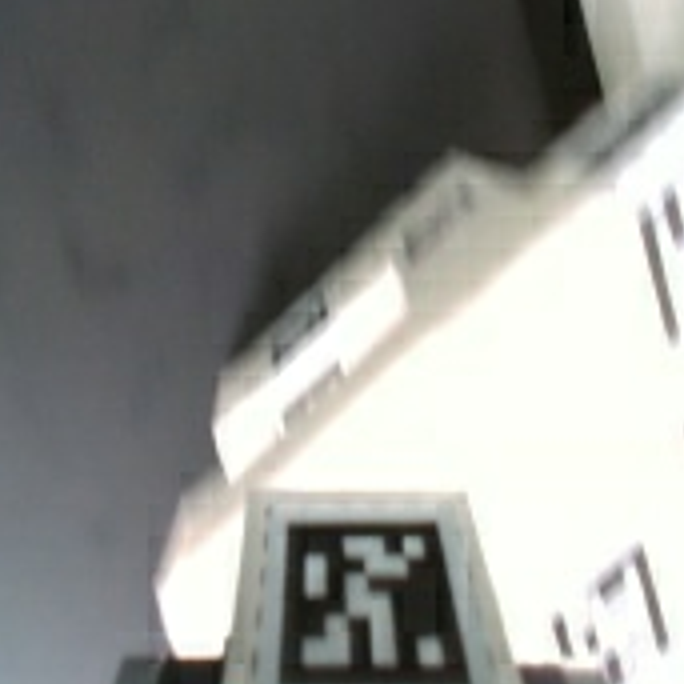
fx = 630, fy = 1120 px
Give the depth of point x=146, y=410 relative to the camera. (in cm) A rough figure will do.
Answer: 22
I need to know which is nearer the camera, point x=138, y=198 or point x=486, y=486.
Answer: point x=486, y=486
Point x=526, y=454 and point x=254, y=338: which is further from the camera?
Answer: point x=254, y=338
